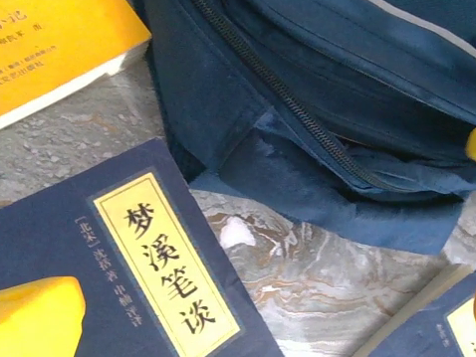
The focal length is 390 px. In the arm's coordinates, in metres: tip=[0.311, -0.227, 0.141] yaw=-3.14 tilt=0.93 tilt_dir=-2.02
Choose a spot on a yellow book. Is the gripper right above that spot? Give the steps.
Yellow book: pixel (17, 21)
Spot straight below the gripper: (154, 291)
Gap right in the image ≈ -0.078 m
Gap up in the image ≈ 0.121 m
Image right, in the arm's axes = (cos(yaw), sin(yaw)) = (cos(-3.14), sin(-3.14)) = (-1.000, -0.002)
Image up, in the arm's axes = (-sin(yaw), cos(yaw)) = (0.002, -1.000)
Move = gap right × image right + gap up × image up = -0.078 × (-1.000, -0.002) + 0.121 × (0.002, -1.000) = (0.078, -0.121) m
Goal = tip + move = (0.311, -0.227) + (0.078, -0.121) = (0.389, -0.348) m
Length of the move = √(0.078² + (-0.121)²) = 0.144 m
Lined up (within 0.02 m)? 0.144 ≥ 0.02, so no
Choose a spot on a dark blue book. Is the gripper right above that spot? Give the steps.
Dark blue book: pixel (136, 269)
Spot straight below the gripper: (154, 291)
Gap right in the image ≈ -0.009 m
Gap up in the image ≈ 0.010 m
Image right, in the arm's axes = (cos(yaw), sin(yaw)) = (cos(-3.14), sin(-3.14)) = (-1.000, -0.002)
Image up, in the arm's axes = (-sin(yaw), cos(yaw)) = (0.002, -1.000)
Move = gap right × image right + gap up × image up = -0.009 × (-1.000, -0.002) + 0.010 × (0.002, -1.000) = (0.009, -0.010) m
Goal = tip + move = (0.311, -0.227) + (0.009, -0.010) = (0.320, -0.237) m
Length of the move = √(0.009² + (-0.010)²) = 0.013 m
Lined up (within 0.02 m)? 0.013 < 0.02, so yes
